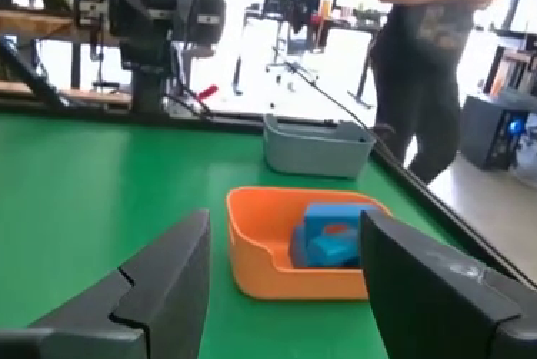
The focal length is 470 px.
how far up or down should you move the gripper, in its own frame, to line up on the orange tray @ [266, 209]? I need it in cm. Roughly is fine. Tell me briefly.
Move the gripper 15 cm down.
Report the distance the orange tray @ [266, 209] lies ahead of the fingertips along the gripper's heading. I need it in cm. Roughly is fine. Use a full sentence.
The fingertips would draw level with the orange tray @ [266, 209] after a forward move of 30 cm.
